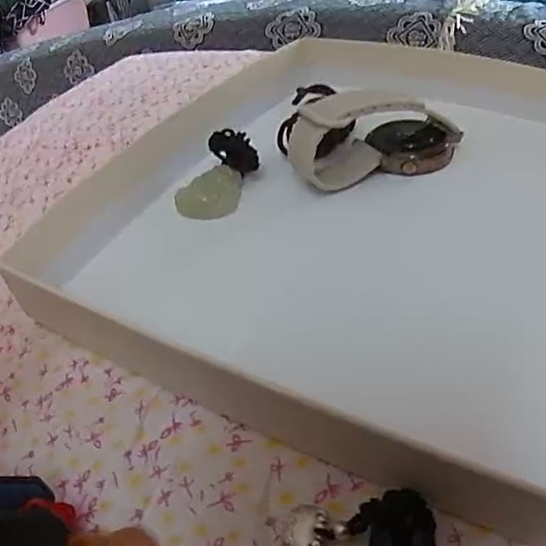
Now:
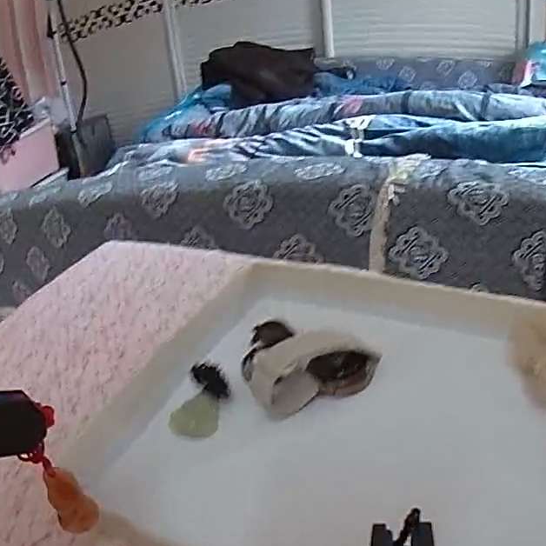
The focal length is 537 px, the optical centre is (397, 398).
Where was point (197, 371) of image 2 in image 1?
[216, 141]
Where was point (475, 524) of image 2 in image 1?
out of view
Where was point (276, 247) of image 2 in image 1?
hidden
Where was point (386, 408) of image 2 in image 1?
[470, 193]
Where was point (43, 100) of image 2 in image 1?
out of view
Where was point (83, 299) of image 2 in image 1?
[92, 103]
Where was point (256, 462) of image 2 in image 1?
[287, 244]
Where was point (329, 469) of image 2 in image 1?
[392, 255]
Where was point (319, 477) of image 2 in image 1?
[377, 263]
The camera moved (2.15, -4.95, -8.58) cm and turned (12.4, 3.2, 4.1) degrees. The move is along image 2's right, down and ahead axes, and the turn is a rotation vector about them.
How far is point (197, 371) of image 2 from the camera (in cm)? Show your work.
Match in image 1: (216, 141)
Lens distortion: too large to triangulate
Estimated depth ≈ 32.8 cm
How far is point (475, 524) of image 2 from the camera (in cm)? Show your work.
Match in image 1: out of view, so can't triangulate
Estimated depth ≈ 26.5 cm
